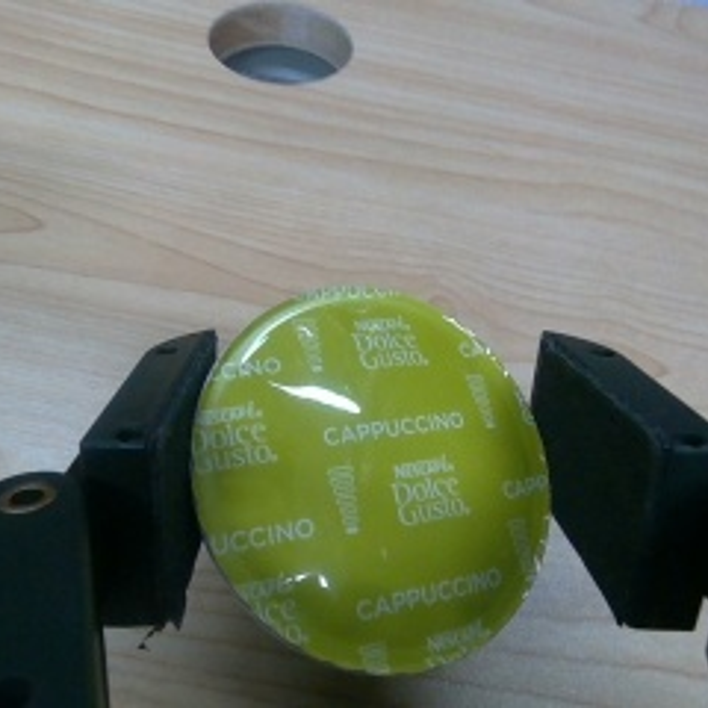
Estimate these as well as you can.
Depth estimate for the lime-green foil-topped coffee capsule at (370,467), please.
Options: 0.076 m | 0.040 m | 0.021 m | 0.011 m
0.076 m
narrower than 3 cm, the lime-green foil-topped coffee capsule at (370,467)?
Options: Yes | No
No
